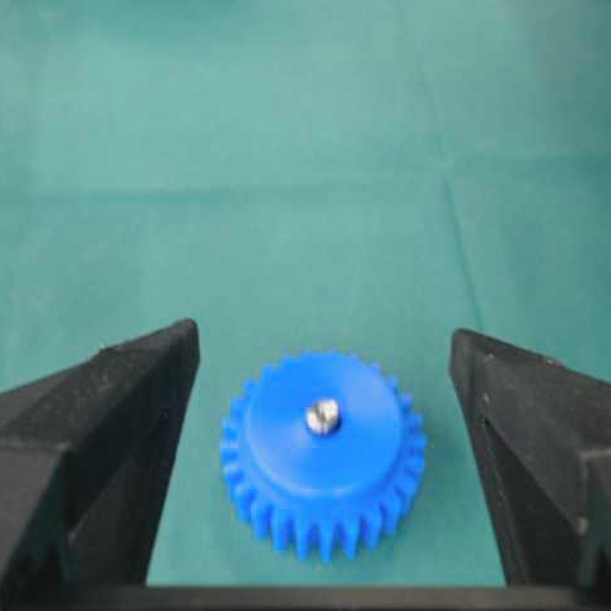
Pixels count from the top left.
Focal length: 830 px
Edge to edge, how wide is the medium gear in cm?
7.9 centimeters.

Tell me how far into the scene the shaft sits, measured from the camera. Report lengths in cm.
30.6 centimeters.

how far away is the medium gear from the camera in this shot
Report lengths in cm.
29.9 centimeters.

